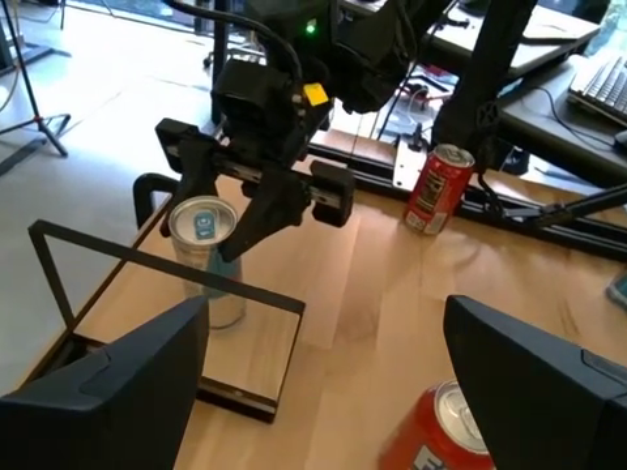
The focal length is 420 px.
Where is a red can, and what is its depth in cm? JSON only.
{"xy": [446, 174], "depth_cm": 56.0}
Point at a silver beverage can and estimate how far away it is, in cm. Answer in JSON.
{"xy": [203, 217], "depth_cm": 32.5}
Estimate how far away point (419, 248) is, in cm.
60.4
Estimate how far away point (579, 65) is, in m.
1.04
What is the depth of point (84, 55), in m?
2.89
